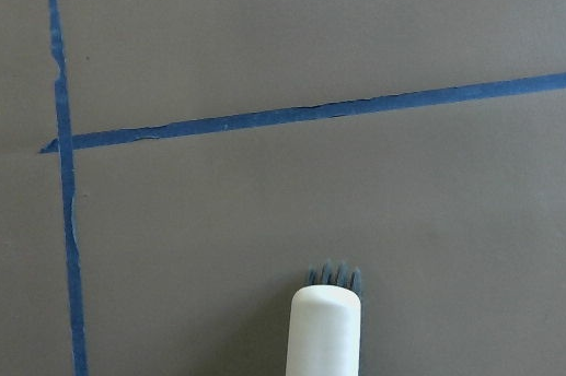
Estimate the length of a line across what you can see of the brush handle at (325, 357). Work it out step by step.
True span ~ 4.0 cm
Edge pixels: (288, 356), (358, 359)
Span in the image = sqrt((358 - 288)**2 + (359 - 356)**2) = 70 px
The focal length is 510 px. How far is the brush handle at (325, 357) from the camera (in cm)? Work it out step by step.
Depth = focal length * true span / span in the image = 510 * 4.0 / 70 = 29.1 cm
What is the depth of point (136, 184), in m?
0.348
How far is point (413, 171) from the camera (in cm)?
33.6
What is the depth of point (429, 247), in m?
0.333
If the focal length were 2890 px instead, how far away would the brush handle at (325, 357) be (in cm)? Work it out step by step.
Depth = focal length * true span / span in the image = 2890 * 4.0 / 70 = 165.1 cm
